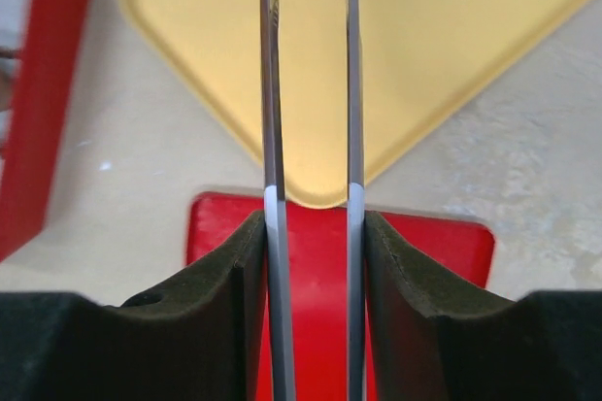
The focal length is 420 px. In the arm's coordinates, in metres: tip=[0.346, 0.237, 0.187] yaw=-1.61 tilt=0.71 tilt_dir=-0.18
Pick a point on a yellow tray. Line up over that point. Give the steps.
Yellow tray: pixel (453, 22)
Going straight down, the gripper lands at: (290, 150)
Gap right in the image ~ 0.119 m
Gap up in the image ~ 0.093 m
Image right, in the arm's axes = (cos(yaw), sin(yaw)) = (cos(-1.61), sin(-1.61)) = (-0.039, -0.999)
Image up, in the arm's axes = (-sin(yaw), cos(yaw)) = (0.999, -0.039)
Move = gap right * image right + gap up * image up = 0.119 * (-0.039, -0.999) + 0.093 * (0.999, -0.039) = (0.088, -0.123) m
Goal = tip + move = (0.346, 0.237) + (0.088, -0.123) = (0.434, 0.114) m
Distance to move = sqrt(0.088**2 + (-0.123)**2) = 0.151 m
Lined up to begin with (within 0.02 m)? 0.151 >= 0.02, so no
